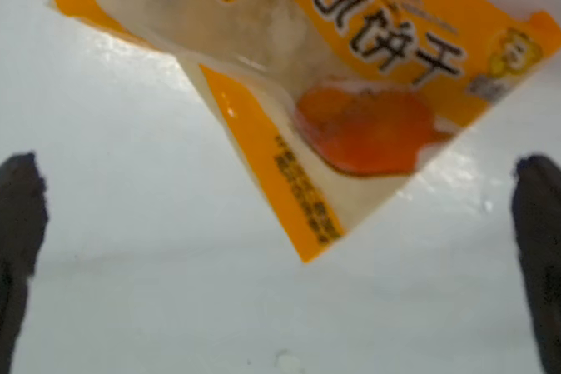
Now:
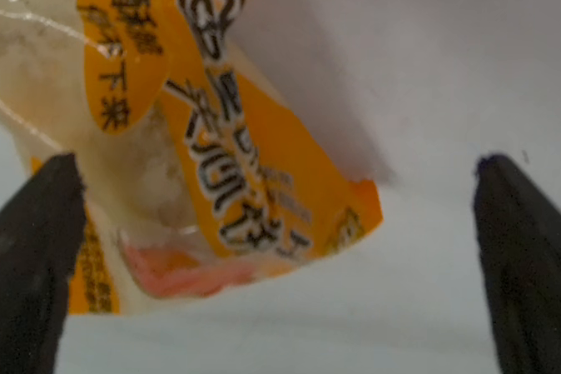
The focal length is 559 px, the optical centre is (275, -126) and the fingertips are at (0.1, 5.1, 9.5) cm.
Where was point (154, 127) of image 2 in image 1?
out of view
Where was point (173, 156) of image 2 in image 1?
out of view
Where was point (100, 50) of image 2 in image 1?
out of view
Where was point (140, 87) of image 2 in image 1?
out of view
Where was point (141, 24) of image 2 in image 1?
out of view
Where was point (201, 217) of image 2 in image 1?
[330, 40]
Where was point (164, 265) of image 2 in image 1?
[324, 113]
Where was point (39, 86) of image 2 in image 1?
out of view
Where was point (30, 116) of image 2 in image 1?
[173, 26]
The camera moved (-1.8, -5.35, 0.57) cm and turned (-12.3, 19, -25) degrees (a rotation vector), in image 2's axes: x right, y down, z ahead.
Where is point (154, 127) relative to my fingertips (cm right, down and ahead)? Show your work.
In image 1: out of view, so can't triangulate
Depth by eye ≈ 9.3 cm
Right of the camera ≈ -2.0 cm
Down from the camera ≈ 3.9 cm
Offset = (right, down, depth) - fingertips = (-2.0, 3.9, 9.3) - (0.1, 5.1, 9.5) = (-2.1, -1.2, -0.2) cm
If I closed now, would that point be between the fingertips? maybe
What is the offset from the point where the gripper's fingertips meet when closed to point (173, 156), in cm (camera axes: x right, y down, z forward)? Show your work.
In image 1: out of view, so can't triangulate
Depth by eye ≈ 9.4 cm
Right of the camera ≈ -1.7 cm
Down from the camera ≈ 4.4 cm
Offset = (right, down, depth) - fingertips = (-1.7, 4.4, 9.4) - (0.1, 5.1, 9.5) = (-1.8, -0.7, -0.1) cm
If I closed now, would that point be between the fingertips? yes
